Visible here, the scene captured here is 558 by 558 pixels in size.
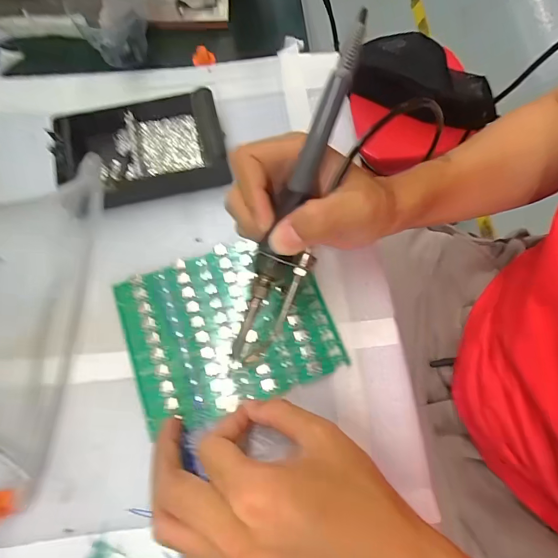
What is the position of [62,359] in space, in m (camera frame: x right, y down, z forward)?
(-0.149, 0.055, 0.271)

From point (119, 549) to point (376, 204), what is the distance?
0.835 ft

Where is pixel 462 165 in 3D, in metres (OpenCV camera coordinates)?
(0.140, -0.087, 0.301)

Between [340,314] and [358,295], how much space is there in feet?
0.07

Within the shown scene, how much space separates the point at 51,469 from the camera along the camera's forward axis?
0.25 metres

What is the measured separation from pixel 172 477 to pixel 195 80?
1.052 ft

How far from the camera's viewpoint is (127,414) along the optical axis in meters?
0.26

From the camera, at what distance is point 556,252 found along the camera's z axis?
312mm

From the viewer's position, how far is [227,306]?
286 mm

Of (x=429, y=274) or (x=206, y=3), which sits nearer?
(x=206, y=3)

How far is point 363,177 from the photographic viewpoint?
239 mm

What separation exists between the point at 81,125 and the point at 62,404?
0.21 metres

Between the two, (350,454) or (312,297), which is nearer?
(350,454)

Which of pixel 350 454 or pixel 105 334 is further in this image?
pixel 105 334

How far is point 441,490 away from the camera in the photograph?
0.41 m

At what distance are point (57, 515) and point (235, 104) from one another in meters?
0.33

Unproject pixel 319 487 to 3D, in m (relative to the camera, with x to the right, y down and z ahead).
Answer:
(0.019, 0.099, 0.187)

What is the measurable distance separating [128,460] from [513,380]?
0.32m

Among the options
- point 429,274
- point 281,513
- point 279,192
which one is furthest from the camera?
point 429,274

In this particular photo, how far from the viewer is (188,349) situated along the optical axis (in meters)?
0.28

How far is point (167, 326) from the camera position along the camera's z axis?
0.28m

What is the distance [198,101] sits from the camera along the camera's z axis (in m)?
0.31

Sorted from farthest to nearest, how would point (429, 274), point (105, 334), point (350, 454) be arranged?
point (429, 274) → point (105, 334) → point (350, 454)
